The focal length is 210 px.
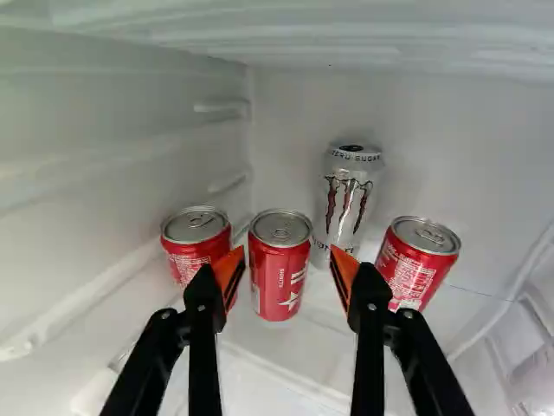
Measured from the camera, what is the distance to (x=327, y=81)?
0.228 meters

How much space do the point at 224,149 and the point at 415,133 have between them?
0.213 meters

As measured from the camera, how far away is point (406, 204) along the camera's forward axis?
0.256 m

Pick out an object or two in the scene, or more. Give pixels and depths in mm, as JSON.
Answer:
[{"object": "silver lid", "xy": [196, 226], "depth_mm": 173}, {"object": "taller silver can", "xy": [348, 202], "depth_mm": 209}]

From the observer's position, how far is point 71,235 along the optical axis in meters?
0.127

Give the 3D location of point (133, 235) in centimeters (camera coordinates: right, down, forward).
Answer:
(-12.2, 1.5, 16.6)

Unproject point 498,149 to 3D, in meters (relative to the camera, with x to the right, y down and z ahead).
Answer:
(0.214, -0.068, 0.203)

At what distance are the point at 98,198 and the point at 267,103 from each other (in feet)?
0.677

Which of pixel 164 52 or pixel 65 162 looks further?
pixel 164 52

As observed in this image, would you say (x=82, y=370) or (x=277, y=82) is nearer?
(x=82, y=370)

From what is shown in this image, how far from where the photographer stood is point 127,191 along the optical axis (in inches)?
6.01

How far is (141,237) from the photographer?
0.172 metres

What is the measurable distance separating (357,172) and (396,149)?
0.253ft

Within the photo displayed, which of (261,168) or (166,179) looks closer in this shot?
(166,179)

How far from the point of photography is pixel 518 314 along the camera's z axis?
0.241m

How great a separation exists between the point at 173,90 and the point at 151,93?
22 mm

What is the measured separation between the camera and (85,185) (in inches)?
5.01

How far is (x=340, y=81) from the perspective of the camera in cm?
22.5
